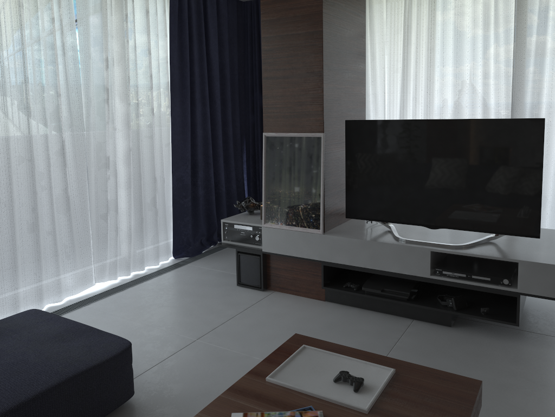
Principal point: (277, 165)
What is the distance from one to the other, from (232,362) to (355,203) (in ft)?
4.51

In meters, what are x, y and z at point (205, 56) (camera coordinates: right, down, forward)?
(-0.71, -1.07, 4.67)

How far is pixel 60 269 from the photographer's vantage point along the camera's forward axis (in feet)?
11.4

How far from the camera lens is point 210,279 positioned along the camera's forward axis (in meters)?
3.93

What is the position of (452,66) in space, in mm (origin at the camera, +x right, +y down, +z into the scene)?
(1564, -883, 4271)

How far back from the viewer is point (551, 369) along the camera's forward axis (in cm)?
249

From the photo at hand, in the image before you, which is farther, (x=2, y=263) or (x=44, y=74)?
(x=44, y=74)

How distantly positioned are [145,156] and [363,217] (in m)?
1.98

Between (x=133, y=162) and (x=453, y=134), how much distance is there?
8.41 ft

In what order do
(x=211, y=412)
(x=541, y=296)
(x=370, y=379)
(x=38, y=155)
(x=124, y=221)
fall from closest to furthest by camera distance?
(x=211, y=412)
(x=370, y=379)
(x=541, y=296)
(x=38, y=155)
(x=124, y=221)

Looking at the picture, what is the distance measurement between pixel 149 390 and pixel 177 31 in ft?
10.3

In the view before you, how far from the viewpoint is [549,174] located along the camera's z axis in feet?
12.9

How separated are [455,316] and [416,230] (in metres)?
0.62

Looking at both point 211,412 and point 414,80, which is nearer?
point 211,412

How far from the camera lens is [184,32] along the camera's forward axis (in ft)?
14.6

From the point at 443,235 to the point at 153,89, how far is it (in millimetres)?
2696

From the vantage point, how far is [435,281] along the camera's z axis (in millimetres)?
2949

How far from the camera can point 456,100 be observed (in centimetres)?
421

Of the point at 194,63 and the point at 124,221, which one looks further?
the point at 194,63

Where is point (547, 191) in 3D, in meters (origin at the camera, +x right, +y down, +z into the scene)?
(2.23, 0.21, 3.95)

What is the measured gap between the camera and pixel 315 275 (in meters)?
3.45

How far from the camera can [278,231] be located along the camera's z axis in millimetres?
3514

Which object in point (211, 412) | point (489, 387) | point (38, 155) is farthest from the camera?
point (38, 155)
